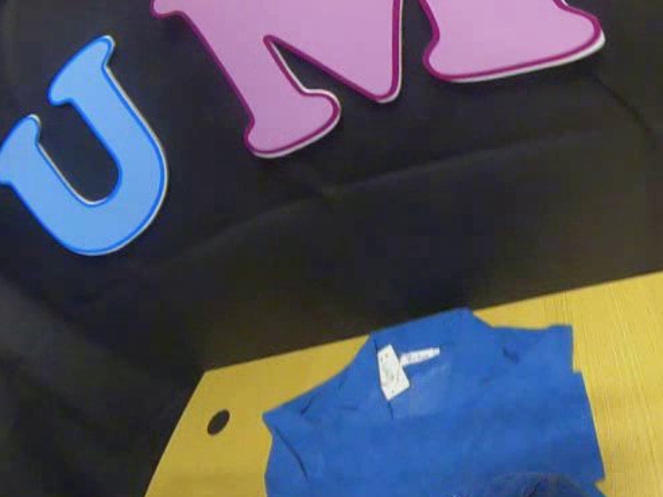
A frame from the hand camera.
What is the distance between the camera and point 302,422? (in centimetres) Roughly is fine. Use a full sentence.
The distance between the lens and point 302,422 is 52 centimetres.
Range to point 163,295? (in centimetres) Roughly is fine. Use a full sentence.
In this image, the depth of point 163,295 is roughly 66 centimetres.
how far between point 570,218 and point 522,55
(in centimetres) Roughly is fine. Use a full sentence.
The actual distance between point 570,218 and point 522,55 is close to 21 centimetres.
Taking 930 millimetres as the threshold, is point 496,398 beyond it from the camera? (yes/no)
no
